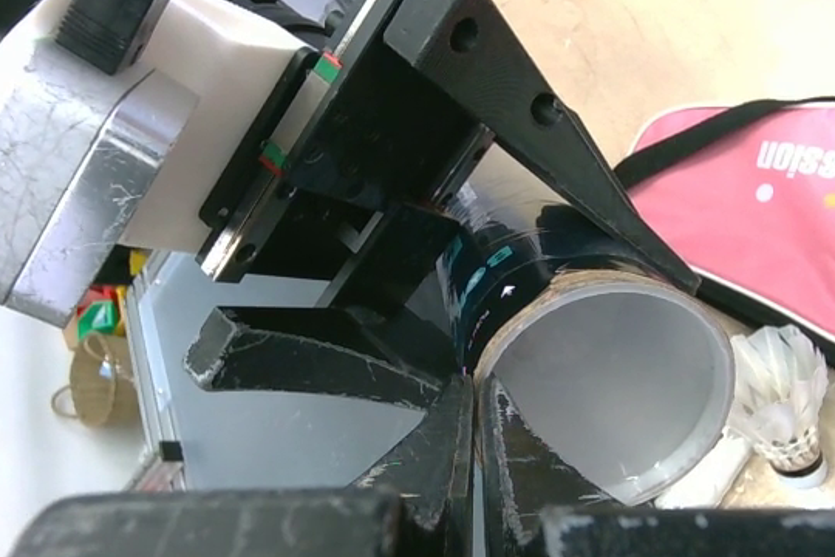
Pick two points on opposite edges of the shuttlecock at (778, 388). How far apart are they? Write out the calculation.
True size ≈ 7.4 cm
Opposite edges: (777, 472), (779, 328)
Size in the image = √((779 − 777)² + (472 − 328)²) = 144 px
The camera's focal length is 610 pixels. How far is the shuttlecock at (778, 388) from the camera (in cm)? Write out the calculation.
Depth = focal length × true size / size in the image = 610 × 7.4 / 144 = 31.3 cm
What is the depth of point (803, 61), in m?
0.366
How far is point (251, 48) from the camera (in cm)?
12.5
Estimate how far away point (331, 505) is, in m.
0.034
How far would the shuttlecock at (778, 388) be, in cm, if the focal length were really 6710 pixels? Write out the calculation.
Depth = focal length × true size / size in the image = 6710 × 7.4 / 144 = 344.8 cm
